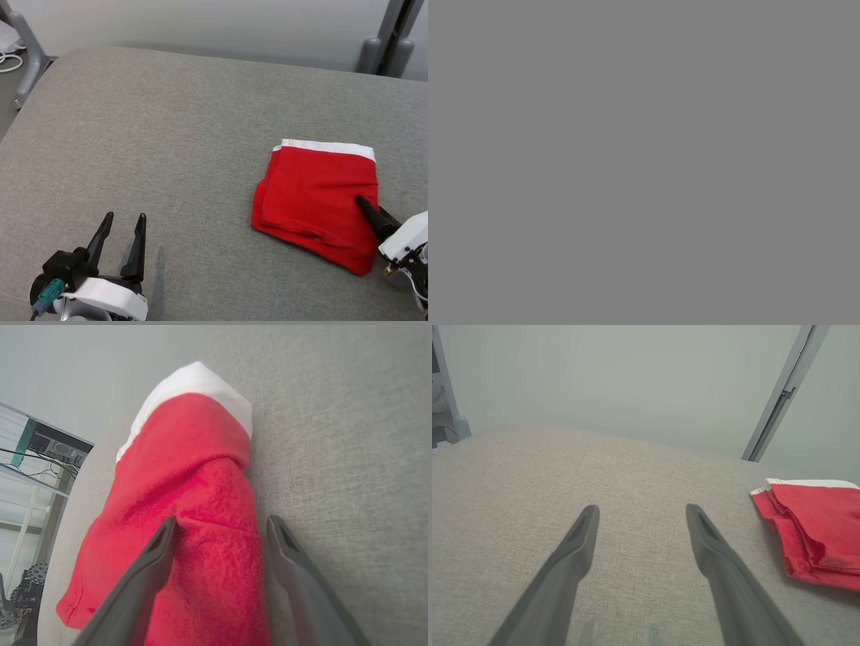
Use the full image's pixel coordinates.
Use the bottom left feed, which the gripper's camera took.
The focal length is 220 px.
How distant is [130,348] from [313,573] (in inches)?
26.26

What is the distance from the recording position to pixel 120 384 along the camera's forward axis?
0.666 m

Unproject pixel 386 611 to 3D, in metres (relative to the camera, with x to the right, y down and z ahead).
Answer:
(0.061, 0.044, 0.071)

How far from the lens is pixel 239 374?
18.6 centimetres

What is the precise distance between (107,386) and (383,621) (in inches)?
30.95

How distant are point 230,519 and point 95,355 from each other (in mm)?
680

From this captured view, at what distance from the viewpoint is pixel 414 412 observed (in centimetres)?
8.5

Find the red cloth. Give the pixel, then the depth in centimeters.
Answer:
[189, 481], 11.2 centimeters

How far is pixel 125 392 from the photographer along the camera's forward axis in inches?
27.28

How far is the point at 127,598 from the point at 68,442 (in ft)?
5.013

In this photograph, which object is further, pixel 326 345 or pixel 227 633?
pixel 326 345

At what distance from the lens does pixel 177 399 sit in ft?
0.406

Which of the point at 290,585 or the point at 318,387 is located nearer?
the point at 290,585

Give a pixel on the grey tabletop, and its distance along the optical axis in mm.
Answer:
[381, 458], 88 mm

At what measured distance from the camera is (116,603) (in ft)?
0.206

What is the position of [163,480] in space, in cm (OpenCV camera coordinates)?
(-2.5, -0.2, 11.2)

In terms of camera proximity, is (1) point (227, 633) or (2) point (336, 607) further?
(1) point (227, 633)

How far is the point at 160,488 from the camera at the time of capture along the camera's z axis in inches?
4.50

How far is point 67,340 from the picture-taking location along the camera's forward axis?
55.3cm
